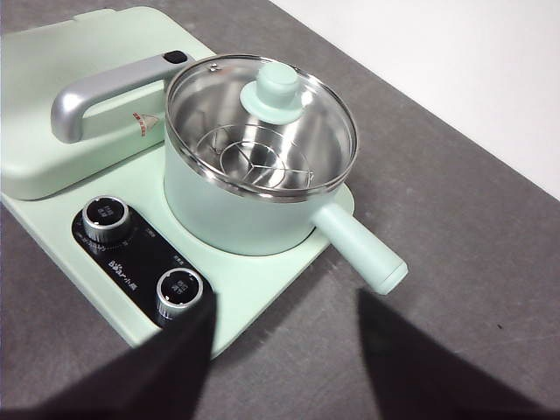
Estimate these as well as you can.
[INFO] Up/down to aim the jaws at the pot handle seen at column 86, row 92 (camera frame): Up
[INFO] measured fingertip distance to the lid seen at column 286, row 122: 8 inches
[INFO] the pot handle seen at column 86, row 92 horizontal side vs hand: Left
